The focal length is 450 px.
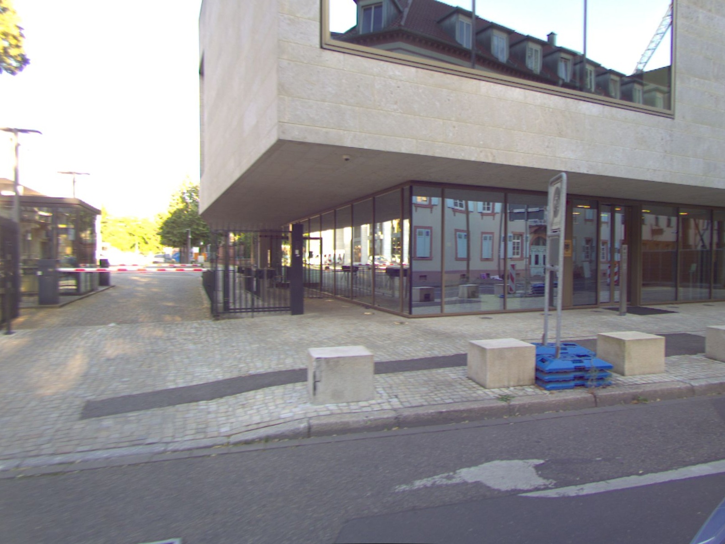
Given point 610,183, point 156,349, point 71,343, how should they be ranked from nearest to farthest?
point 156,349
point 71,343
point 610,183

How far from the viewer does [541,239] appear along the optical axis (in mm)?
32440

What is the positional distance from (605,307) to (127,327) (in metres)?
11.3

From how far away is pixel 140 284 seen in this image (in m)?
21.9

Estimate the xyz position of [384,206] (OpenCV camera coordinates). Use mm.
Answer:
(773, -2188, 15691)

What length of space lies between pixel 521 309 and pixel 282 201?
7.83m

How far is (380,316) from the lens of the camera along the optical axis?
393 inches

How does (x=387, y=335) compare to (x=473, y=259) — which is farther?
(x=473, y=259)

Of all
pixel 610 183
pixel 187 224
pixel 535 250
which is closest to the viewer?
pixel 610 183

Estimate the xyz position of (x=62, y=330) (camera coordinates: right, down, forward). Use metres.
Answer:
(-5.70, 1.07, 8.90)

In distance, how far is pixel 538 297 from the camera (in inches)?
616

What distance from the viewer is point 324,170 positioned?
9044 mm

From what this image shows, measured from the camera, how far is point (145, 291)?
17801 millimetres

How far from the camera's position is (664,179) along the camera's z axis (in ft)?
31.7

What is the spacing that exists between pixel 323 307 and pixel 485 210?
20023mm

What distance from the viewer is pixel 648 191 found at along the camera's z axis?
1149cm

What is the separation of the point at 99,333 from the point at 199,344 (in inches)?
93.5

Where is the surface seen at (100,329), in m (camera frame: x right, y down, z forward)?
(-5.05, 1.07, 8.97)

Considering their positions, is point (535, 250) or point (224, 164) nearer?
point (224, 164)

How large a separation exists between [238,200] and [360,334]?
25.4ft

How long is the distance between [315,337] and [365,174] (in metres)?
3.54

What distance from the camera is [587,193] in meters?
11.6

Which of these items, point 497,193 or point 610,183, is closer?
point 610,183
